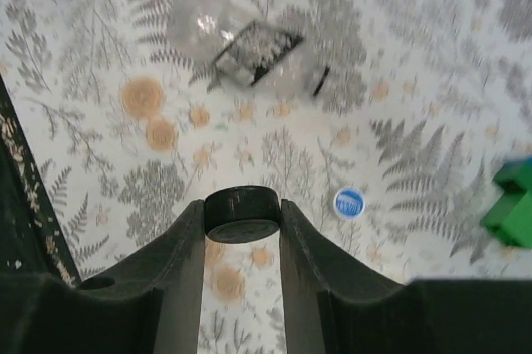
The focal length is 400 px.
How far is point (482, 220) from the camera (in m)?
0.355
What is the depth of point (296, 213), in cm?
12.6
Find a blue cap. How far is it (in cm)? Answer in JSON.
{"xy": [349, 203], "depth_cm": 34.4}
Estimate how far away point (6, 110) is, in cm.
37.2
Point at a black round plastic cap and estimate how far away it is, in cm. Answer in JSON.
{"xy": [242, 214], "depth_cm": 13.7}
